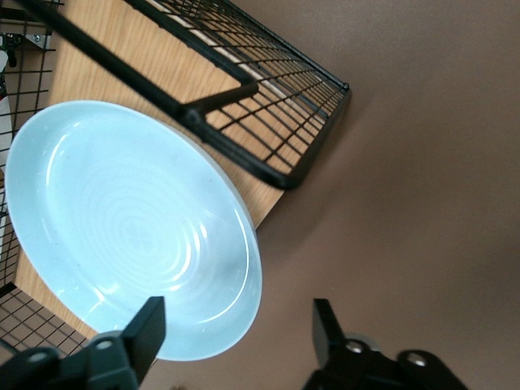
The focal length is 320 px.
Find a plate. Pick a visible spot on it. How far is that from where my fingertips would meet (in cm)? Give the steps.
Where the fingertips would meet: at (241, 310), depth ≈ 16.4 cm
Plate: at (131, 228), depth ≈ 20.1 cm
Ahead = object depth − fingertip depth = 20.1 − 16.4 = 3.7 cm
Right of the fingertips ≈ -7.3 cm
Down from the fingertips ≈ -3.9 cm
Straight-line distance = √(ahead² + right² + down²) = √(3.7² + (-7.3)² + (-3.9)²) = 9.1 cm
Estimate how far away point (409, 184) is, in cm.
30.8
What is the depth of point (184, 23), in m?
0.14
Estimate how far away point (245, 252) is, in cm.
17.3
